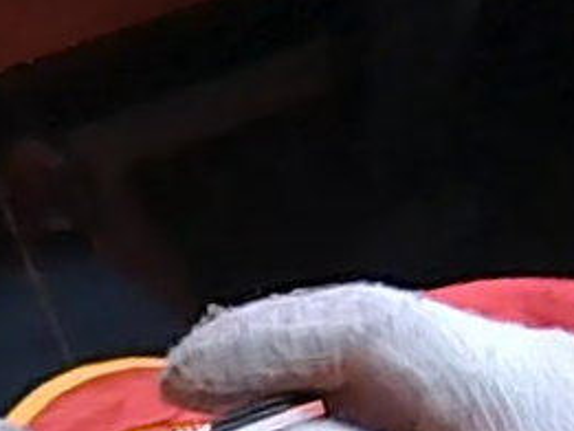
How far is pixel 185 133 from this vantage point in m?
1.320

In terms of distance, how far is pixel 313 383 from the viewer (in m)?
0.301

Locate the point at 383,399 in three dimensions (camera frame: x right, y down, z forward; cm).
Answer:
(2.1, 4.0, 29.8)

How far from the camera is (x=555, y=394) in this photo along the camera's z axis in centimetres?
29.0

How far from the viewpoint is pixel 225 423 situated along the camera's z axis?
30.6cm

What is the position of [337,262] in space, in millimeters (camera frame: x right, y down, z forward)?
(47, 44, 1283)

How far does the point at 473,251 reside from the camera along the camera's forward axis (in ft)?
4.398

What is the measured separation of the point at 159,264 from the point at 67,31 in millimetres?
245

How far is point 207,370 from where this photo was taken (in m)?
0.303

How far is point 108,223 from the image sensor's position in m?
1.373

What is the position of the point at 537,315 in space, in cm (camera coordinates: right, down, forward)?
(10.7, 4.3, 59.0)

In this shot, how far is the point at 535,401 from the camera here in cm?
28.9

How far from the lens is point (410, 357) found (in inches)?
11.62

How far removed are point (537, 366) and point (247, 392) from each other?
0.063 metres
